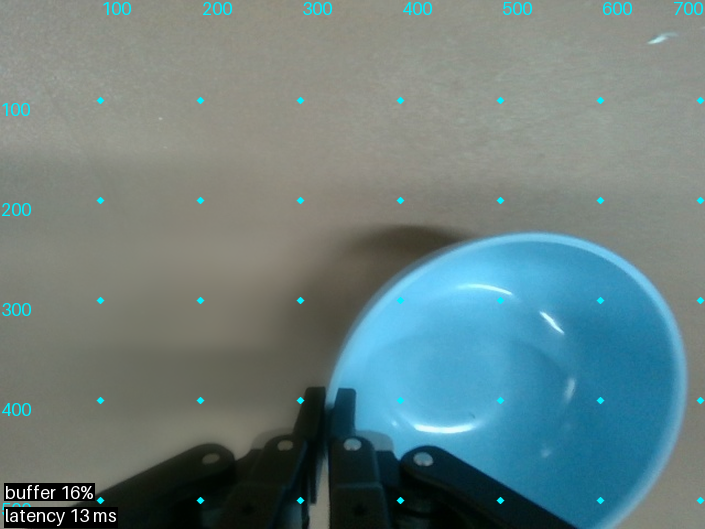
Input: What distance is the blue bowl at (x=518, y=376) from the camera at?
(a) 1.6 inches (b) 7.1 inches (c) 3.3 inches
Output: b
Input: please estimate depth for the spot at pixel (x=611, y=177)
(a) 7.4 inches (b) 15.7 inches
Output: a
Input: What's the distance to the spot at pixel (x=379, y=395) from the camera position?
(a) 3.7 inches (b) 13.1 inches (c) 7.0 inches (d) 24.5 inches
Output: c
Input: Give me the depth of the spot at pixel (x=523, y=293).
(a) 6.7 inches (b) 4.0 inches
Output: a
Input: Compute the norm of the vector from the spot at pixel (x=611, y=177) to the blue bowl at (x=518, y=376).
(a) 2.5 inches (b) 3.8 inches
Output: b
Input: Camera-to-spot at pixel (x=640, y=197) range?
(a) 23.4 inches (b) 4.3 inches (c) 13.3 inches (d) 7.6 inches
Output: d
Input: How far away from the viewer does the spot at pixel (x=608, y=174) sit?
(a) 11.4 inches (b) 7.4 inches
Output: b
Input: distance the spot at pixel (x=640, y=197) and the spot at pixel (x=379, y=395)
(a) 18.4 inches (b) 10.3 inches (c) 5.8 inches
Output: c
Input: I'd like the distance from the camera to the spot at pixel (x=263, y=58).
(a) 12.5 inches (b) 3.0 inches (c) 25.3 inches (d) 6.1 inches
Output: d
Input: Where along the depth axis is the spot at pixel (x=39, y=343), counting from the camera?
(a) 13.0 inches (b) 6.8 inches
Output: b
